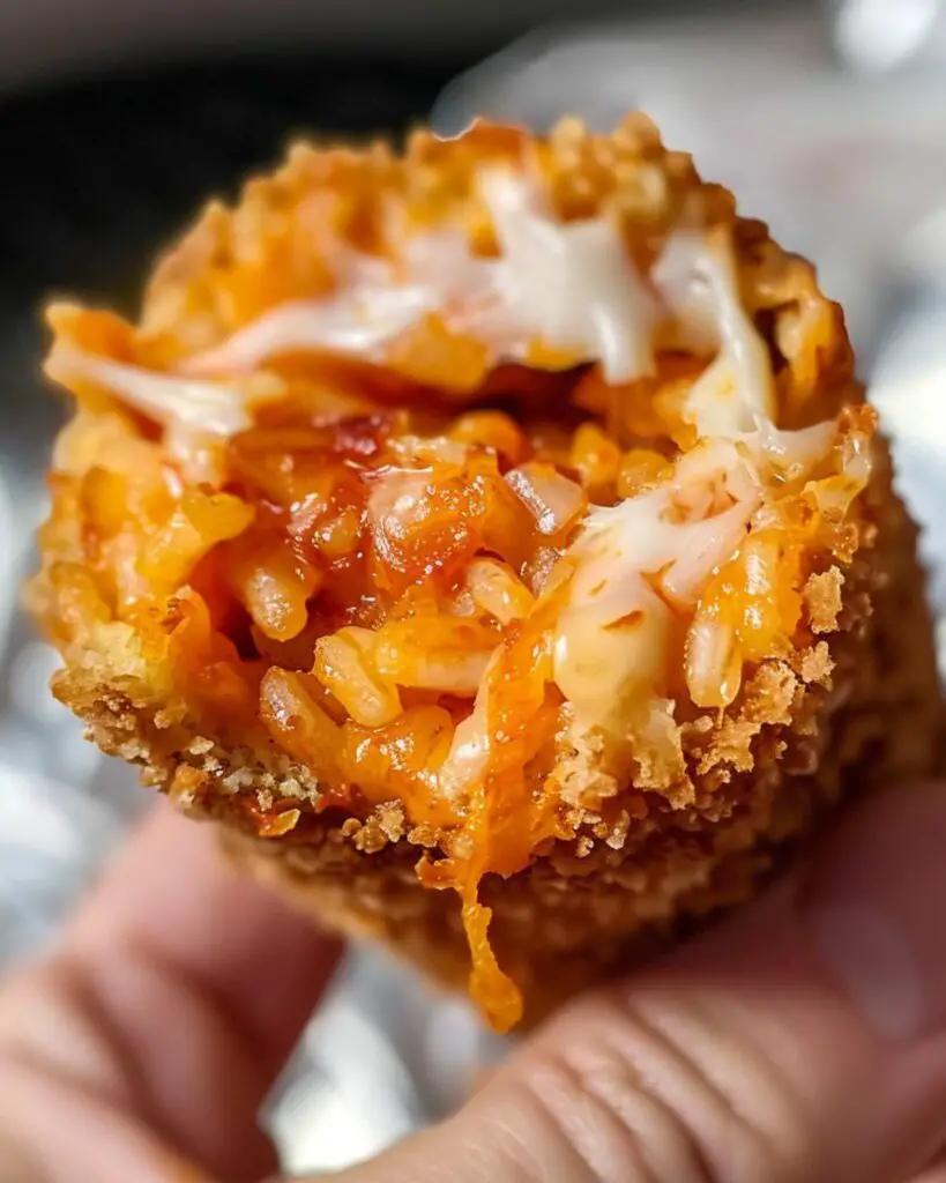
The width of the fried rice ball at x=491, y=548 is 58 mm.
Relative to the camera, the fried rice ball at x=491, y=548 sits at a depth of 120 mm.
